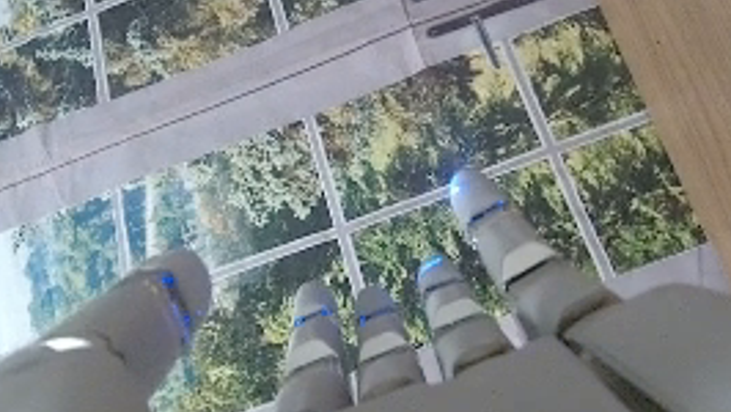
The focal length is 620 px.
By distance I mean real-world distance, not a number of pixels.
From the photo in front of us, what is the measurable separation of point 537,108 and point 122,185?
1.305 ft

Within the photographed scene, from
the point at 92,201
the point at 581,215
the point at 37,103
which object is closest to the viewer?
the point at 581,215

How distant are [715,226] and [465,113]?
223mm

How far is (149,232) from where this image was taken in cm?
57.3

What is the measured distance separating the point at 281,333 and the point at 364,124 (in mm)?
195

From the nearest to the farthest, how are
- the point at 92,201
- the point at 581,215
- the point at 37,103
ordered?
the point at 581,215, the point at 92,201, the point at 37,103

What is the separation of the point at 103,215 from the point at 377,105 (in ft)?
0.915

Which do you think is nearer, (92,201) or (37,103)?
(92,201)

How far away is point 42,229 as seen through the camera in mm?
592

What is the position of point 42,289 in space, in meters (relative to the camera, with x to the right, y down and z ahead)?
(-0.298, 0.072, 0.566)

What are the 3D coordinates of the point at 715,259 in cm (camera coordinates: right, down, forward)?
(28.2, 4.1, 49.2)

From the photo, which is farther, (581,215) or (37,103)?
(37,103)

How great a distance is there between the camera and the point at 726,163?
44.2 centimetres

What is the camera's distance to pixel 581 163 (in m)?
0.540

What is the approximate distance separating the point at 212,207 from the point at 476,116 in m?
0.256

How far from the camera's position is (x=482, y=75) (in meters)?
0.583

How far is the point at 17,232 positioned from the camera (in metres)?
0.594

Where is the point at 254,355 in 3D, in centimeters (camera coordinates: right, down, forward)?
(-9.4, 11.7, 51.4)

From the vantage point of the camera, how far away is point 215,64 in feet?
2.093

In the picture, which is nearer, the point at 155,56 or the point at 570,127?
the point at 570,127

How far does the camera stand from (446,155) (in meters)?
0.560

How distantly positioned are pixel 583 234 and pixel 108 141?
46.1 cm

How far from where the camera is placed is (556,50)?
58.1cm
